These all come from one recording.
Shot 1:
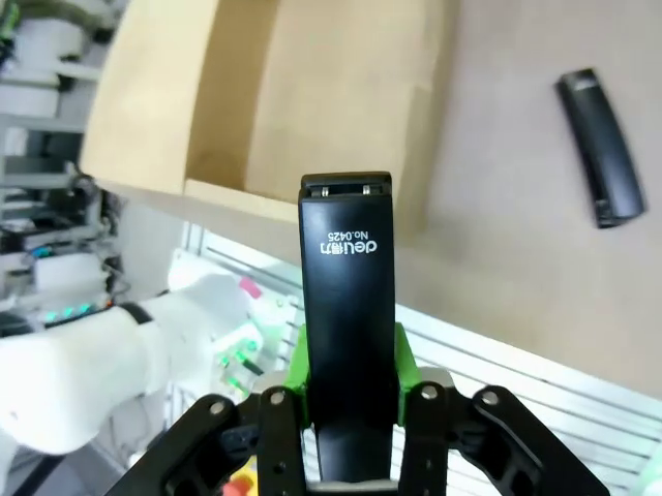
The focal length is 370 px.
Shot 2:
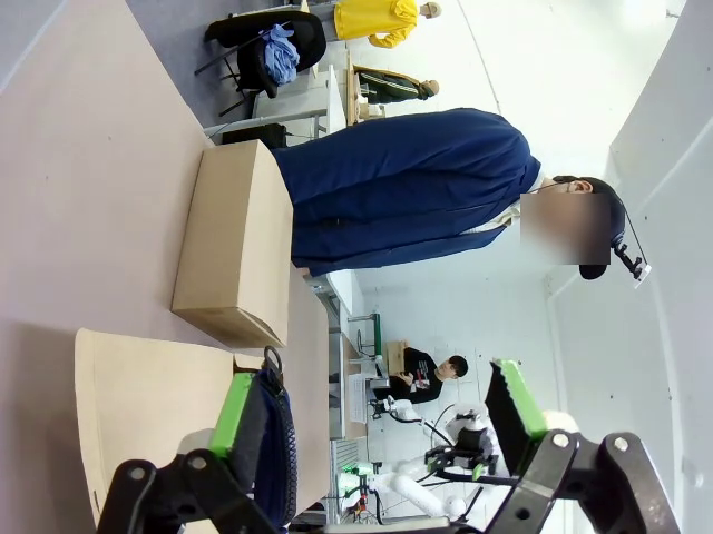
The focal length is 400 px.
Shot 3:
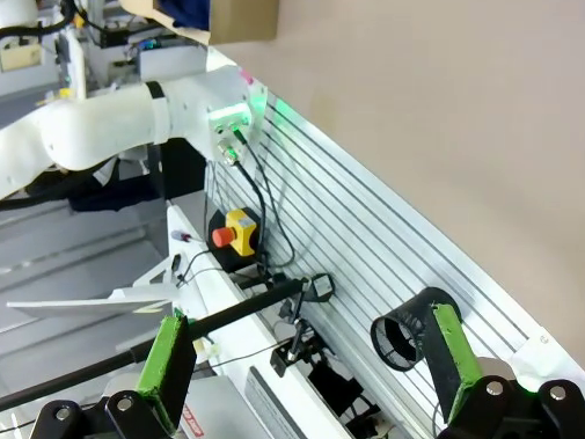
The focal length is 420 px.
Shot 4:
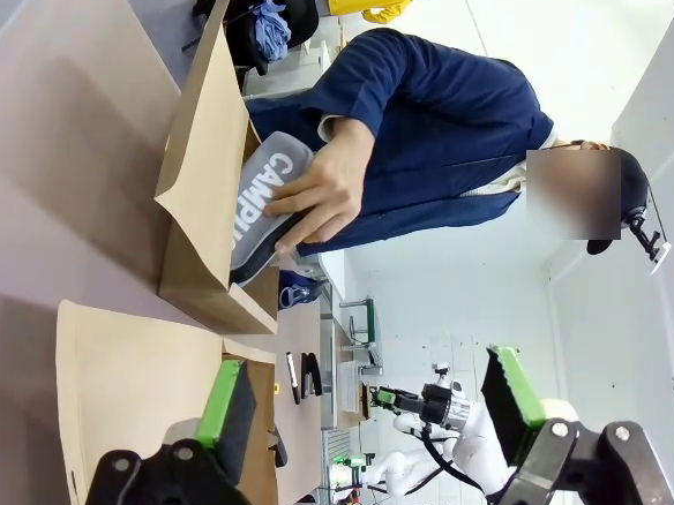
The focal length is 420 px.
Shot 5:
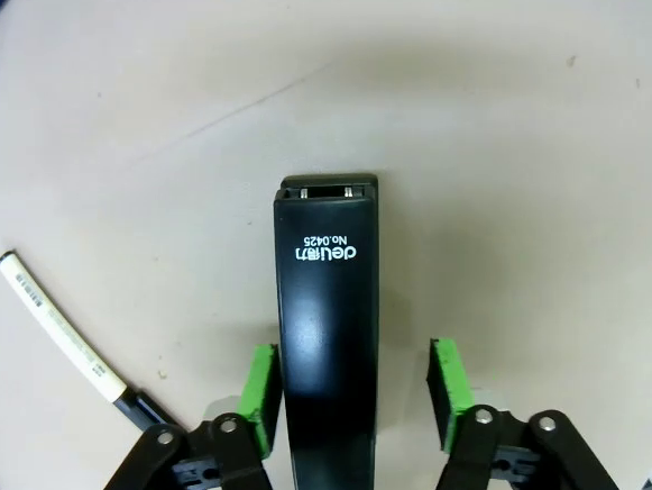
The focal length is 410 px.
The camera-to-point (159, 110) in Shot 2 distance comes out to 410 millimeters.
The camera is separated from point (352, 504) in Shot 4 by 2229 millimeters.
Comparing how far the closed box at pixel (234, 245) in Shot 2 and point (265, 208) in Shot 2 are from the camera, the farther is point (265, 208) in Shot 2.
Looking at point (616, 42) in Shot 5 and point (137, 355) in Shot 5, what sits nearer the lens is point (616, 42) in Shot 5.
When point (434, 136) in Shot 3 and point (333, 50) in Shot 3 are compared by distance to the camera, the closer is point (434, 136) in Shot 3.
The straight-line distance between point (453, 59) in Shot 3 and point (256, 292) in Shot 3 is 757 millimeters.
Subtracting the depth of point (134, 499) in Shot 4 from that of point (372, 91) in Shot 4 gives 440 millimeters.
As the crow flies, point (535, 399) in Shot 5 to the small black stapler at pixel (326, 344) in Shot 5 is 118 millimeters.
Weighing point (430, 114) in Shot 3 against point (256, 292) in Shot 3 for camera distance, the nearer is point (430, 114) in Shot 3.
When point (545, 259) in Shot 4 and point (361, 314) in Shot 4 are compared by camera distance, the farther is point (545, 259) in Shot 4.
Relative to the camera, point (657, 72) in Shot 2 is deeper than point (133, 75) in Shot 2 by 1620 millimeters.
